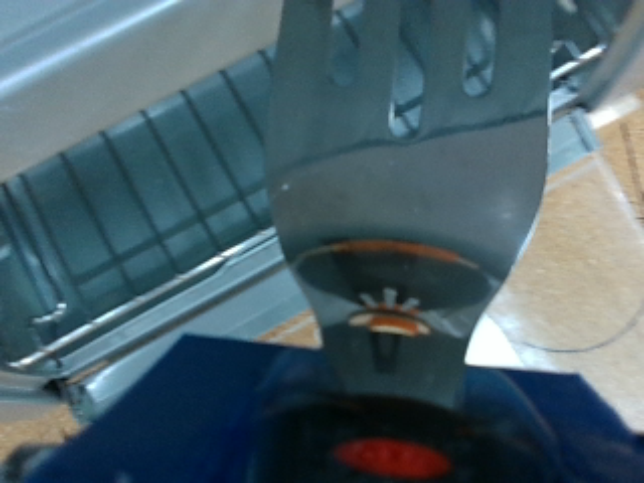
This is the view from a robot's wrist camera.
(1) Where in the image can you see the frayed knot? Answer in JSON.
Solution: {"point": null}
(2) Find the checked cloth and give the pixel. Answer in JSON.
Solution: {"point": null}
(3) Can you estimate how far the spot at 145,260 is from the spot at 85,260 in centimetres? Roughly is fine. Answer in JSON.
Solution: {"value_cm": 2}
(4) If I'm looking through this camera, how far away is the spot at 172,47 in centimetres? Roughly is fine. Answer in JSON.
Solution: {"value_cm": 14}
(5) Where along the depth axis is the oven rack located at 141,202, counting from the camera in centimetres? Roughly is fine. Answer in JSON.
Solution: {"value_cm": 24}
